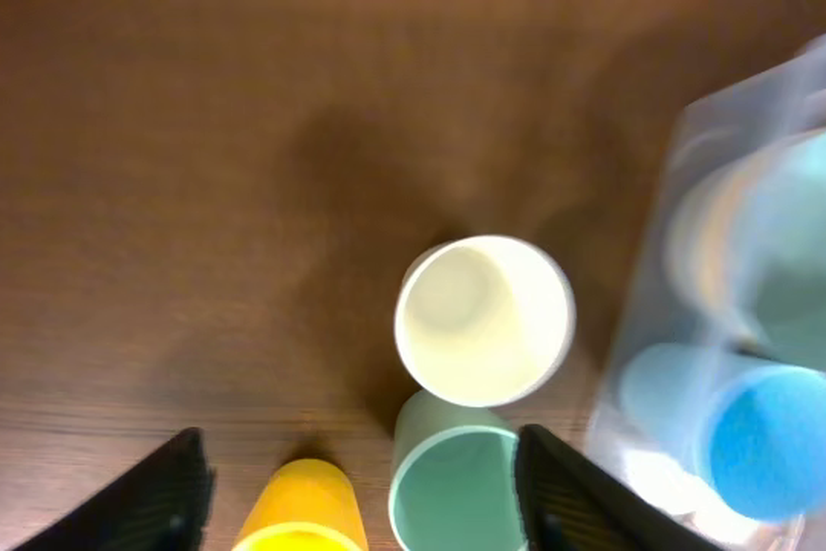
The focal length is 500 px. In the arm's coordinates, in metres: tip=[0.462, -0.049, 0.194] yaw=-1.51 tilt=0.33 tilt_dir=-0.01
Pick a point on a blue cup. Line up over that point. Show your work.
Blue cup: pixel (744, 415)
Spot straight below the gripper: (358, 290)
Gap right in the picture: about 0.191 m
Gap up in the picture: about -0.051 m
Picture right, in the arm's axes = (cos(yaw), sin(yaw)) = (cos(-1.51), sin(-1.51)) = (0.061, -0.998)
Picture up, in the arm's axes = (-sin(yaw), cos(yaw)) = (0.998, 0.061)
Move = gap right * picture right + gap up * picture up = 0.191 * (0.061, -0.998) + (-0.051) * (0.998, 0.061) = (-0.039, -0.194) m
Target = tip + move = (0.462, -0.049) + (-0.039, -0.194) = (0.423, -0.243) m
Length of the move = sqrt((-0.039)^2 + (-0.194)^2) = 0.198 m
Lined up before moving (within 0.02 m)? 0.198 >= 0.02, so no
